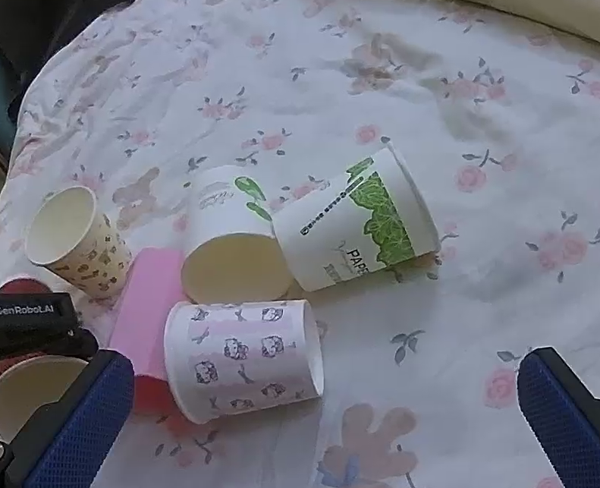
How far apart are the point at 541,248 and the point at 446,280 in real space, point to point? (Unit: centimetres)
6.2 centimetres
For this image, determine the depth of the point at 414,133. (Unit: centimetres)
34.4 centimetres
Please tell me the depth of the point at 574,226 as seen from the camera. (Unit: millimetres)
248 millimetres
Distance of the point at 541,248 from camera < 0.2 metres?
no
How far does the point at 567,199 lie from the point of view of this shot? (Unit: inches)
10.2 inches
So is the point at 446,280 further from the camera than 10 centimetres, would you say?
yes
